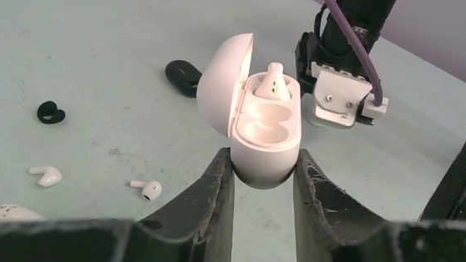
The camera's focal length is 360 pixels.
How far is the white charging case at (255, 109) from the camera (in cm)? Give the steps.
Actual size ~ 5.1 cm
Opposite edges: (219, 47), (291, 170)
Apparent size = sqrt((291 - 219)**2 + (170 - 47)**2) = 143 px
Distance = focal length * actual size / apparent size = 360 * 5.1 / 143 = 12.8 cm
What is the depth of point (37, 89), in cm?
40.4
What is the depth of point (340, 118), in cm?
32.8
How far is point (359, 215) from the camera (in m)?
0.082
